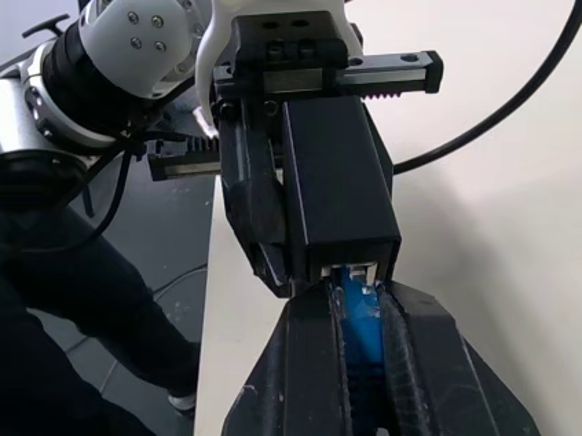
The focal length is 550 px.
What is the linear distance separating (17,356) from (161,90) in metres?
0.523

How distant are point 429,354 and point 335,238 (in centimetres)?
3.7

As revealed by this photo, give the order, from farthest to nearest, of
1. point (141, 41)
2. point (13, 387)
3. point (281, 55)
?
point (13, 387) → point (141, 41) → point (281, 55)

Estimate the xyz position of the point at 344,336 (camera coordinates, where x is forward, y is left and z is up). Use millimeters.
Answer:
(83, -8, -18)

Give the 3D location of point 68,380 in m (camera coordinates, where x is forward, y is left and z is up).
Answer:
(0.743, 0.308, -0.225)

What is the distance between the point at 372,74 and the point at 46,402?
69.9 centimetres

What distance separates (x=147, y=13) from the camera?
0.831 ft

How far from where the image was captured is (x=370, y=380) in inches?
3.10

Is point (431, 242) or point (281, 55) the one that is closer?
point (281, 55)

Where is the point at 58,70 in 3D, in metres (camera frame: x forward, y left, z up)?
(0.294, 0.123, 0.078)

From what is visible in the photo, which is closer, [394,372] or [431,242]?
[394,372]

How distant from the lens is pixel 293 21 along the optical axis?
0.179 m

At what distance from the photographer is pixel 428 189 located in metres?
0.330

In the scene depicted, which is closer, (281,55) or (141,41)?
(281,55)

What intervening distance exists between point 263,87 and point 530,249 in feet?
0.561

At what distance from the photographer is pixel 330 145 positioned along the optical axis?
0.393 ft

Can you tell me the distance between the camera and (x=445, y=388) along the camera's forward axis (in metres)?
0.063

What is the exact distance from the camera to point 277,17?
18.1 cm

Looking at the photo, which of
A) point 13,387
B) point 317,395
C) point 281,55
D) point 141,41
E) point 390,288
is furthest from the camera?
point 13,387

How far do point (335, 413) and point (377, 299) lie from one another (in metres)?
0.032

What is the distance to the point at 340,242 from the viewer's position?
0.101 metres

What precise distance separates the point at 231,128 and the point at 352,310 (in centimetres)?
9.7

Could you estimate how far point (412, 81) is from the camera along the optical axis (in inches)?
6.99
